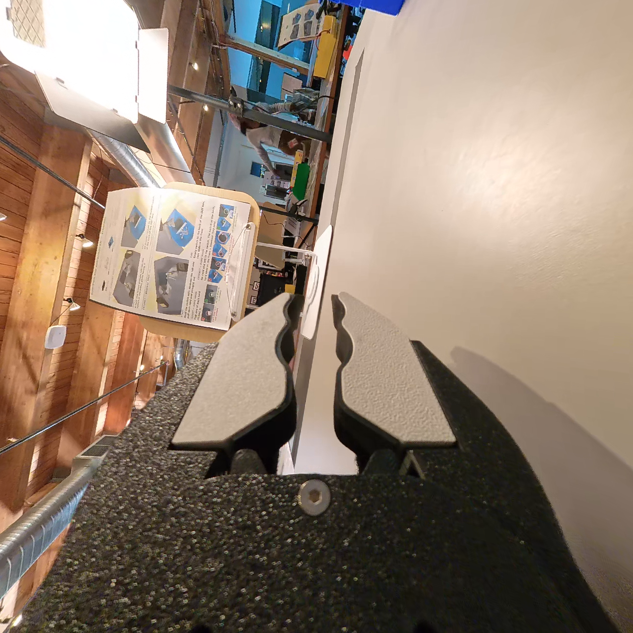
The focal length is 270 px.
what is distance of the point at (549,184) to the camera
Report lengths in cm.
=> 11.5 cm, roughly.
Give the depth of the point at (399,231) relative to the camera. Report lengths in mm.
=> Roughly 243 mm from the viewpoint.
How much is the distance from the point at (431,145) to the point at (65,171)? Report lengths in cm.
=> Somewhere around 406.9 cm.
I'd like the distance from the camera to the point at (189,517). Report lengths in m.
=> That's 0.047 m.
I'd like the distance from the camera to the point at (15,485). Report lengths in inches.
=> 109.4 in, roughly.
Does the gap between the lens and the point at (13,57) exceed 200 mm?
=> Yes
